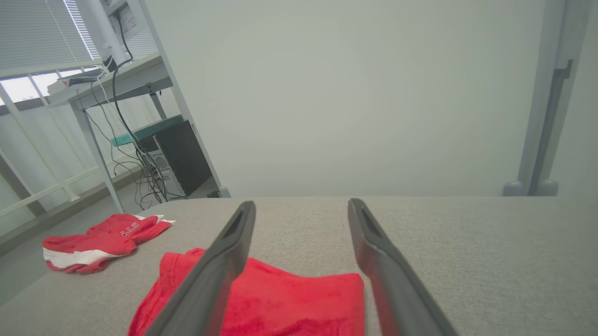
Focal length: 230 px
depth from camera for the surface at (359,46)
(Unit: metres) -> 0.531
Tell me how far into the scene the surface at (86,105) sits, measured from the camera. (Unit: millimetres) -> 1097
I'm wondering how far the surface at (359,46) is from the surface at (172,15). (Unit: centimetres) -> 55.2
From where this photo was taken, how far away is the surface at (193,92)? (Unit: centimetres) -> 77.2
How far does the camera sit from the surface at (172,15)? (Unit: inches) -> 25.8
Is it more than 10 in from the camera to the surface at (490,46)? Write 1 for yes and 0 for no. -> 1
